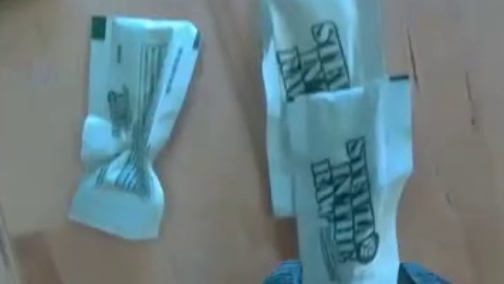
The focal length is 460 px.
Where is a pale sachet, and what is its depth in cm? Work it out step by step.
Position in the image: (142, 48)
Endpoints: (121, 236), (147, 21)
Size in the image = √((147 − 121)² + (236 − 21)²) = 217 px
Real size ≈ 6.3 cm
Depth = focal length × real size ÷ size in the image = 460 × 6.3 ÷ 217 = 13.4 cm
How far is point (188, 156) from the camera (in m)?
0.134
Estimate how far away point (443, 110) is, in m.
0.123
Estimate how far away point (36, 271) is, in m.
0.143
